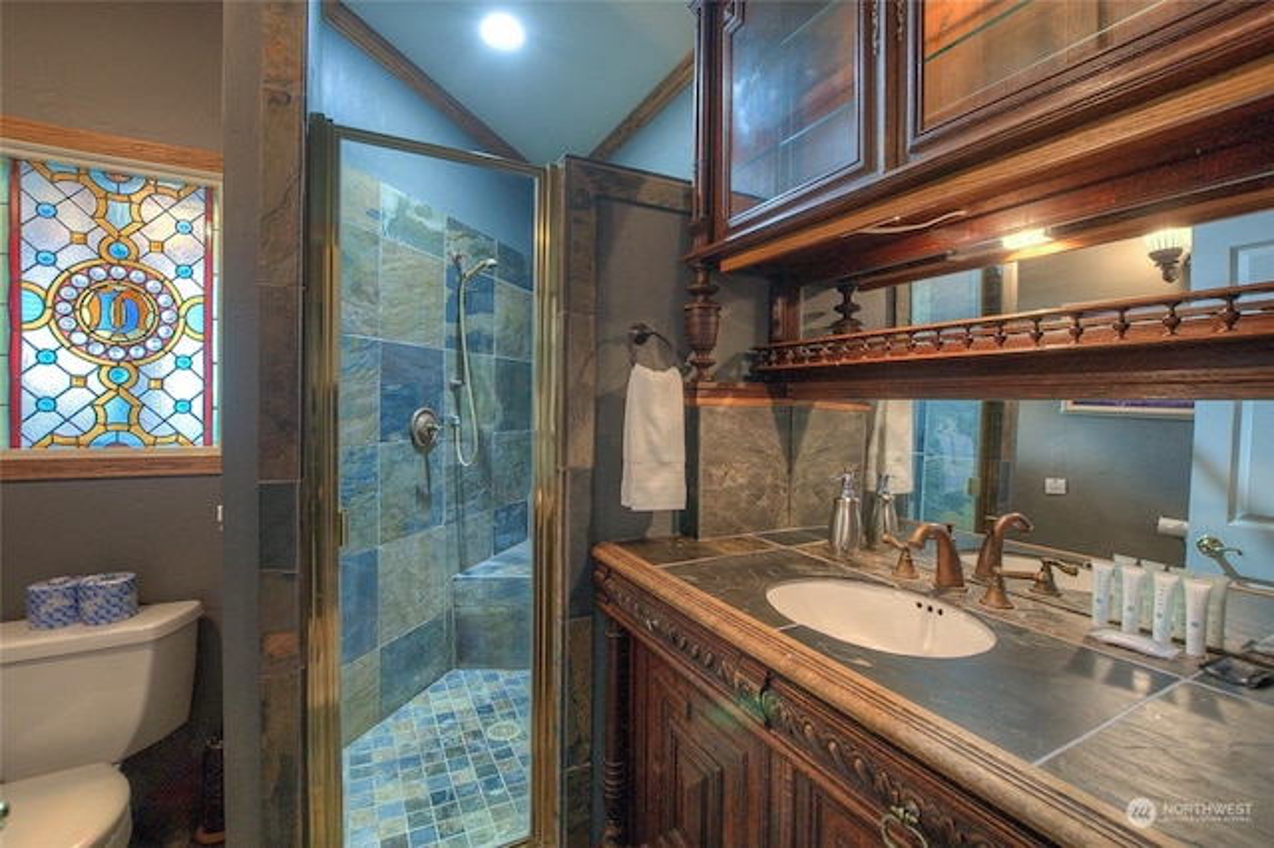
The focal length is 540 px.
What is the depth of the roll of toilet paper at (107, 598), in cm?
140.1
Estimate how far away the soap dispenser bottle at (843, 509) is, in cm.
130.8
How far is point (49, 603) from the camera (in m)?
1.35
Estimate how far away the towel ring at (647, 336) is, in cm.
149.7
